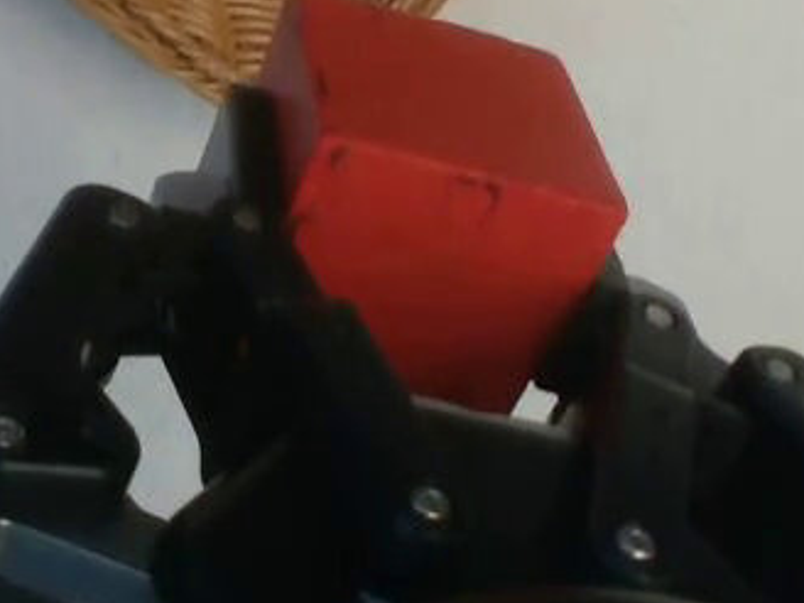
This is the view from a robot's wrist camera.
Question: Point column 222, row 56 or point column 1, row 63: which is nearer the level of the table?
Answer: point column 1, row 63

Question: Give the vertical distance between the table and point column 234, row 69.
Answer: 2.3 inches

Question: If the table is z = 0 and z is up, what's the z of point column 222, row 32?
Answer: 1.8 inches

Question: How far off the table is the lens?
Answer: 20.1 inches

